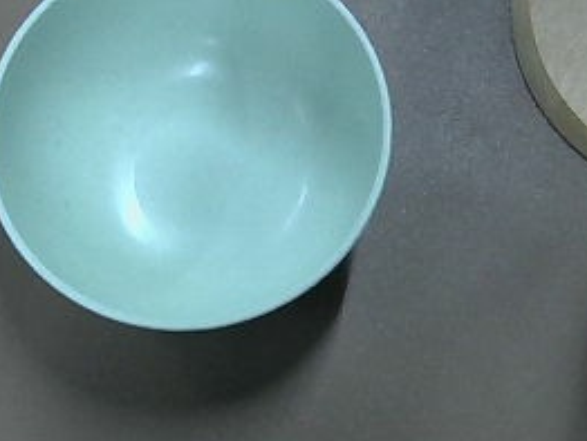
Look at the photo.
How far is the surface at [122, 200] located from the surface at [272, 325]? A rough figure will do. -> Approx. 7cm
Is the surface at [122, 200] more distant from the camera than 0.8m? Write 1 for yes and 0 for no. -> 0
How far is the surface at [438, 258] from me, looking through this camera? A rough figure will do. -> Approx. 38cm
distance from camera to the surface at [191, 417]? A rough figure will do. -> Approx. 37cm
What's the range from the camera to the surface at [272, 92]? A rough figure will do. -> Approx. 39cm
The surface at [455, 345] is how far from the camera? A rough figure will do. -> Approx. 38cm
